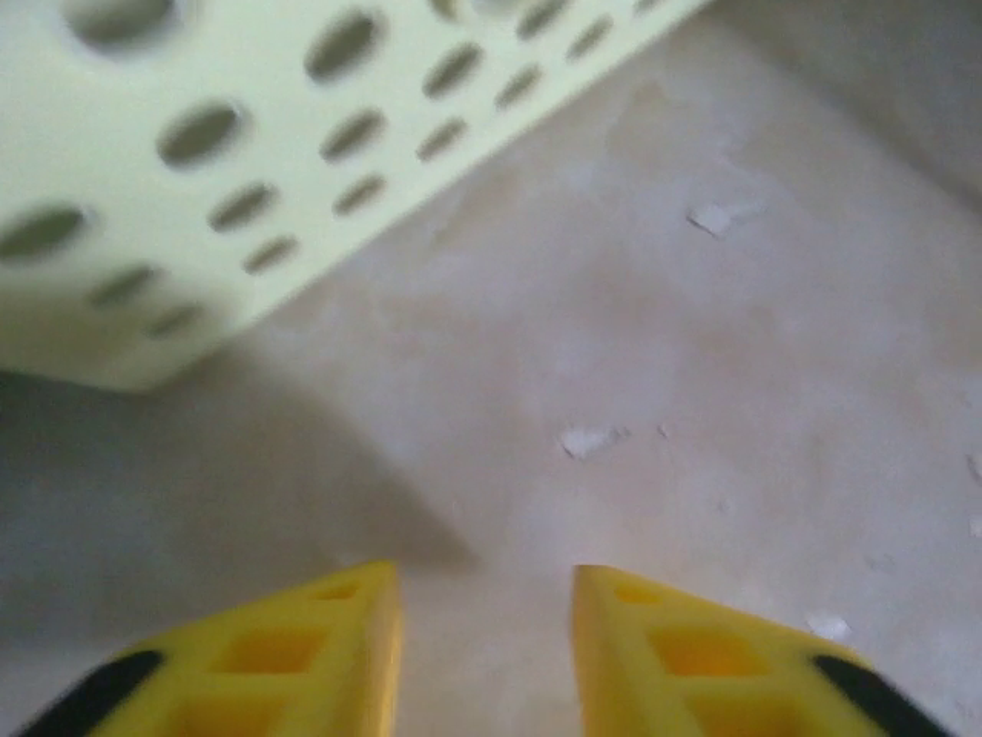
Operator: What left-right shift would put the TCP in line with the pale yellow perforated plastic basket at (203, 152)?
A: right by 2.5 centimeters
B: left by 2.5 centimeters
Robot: B: left by 2.5 centimeters
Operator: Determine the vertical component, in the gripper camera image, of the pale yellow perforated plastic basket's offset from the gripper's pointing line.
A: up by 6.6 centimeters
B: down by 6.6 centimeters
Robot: A: up by 6.6 centimeters
